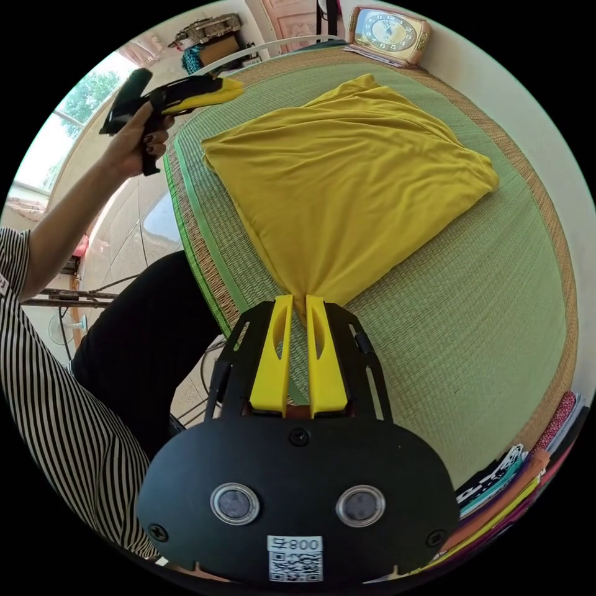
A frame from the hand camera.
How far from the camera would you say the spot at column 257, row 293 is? 208 mm.
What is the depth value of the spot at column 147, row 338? 180 mm.
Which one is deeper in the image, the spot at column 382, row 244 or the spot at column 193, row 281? The spot at column 193, row 281.
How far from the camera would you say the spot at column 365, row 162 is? 190 mm.
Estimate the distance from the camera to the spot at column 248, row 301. 209 mm.
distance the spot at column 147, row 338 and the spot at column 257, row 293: 170 mm.
